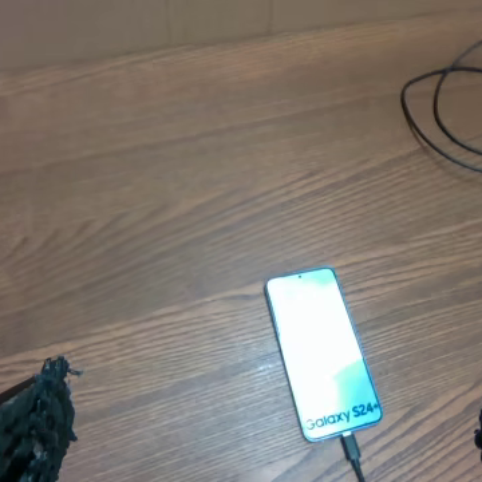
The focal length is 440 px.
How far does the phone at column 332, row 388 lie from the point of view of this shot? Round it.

Depth: 40cm.

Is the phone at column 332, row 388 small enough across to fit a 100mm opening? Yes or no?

Yes

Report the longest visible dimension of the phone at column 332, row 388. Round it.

I'd say 16cm.

